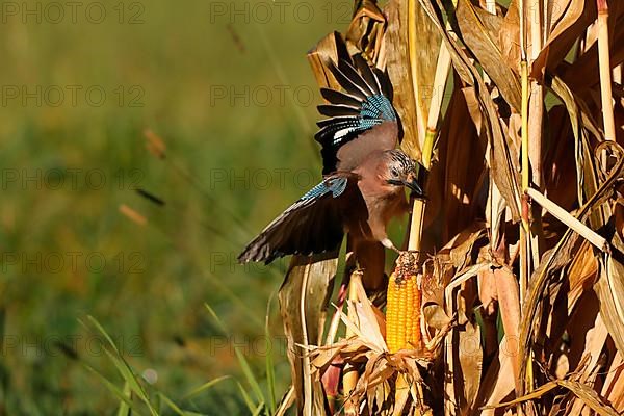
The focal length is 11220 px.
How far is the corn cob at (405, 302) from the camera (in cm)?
1508.8
